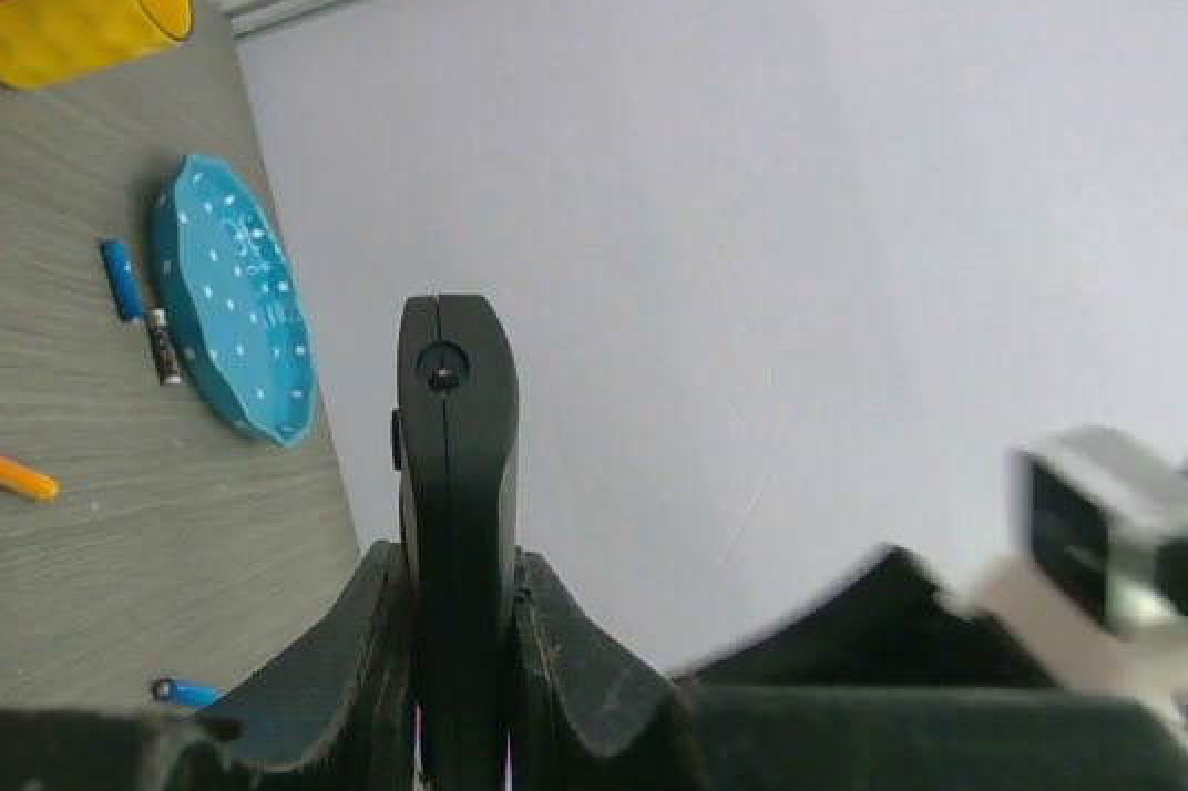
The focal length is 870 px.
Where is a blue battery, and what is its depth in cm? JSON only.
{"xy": [116, 255], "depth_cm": 44.8}
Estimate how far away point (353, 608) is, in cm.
10.9
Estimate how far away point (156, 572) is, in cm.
42.5
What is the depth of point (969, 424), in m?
0.737
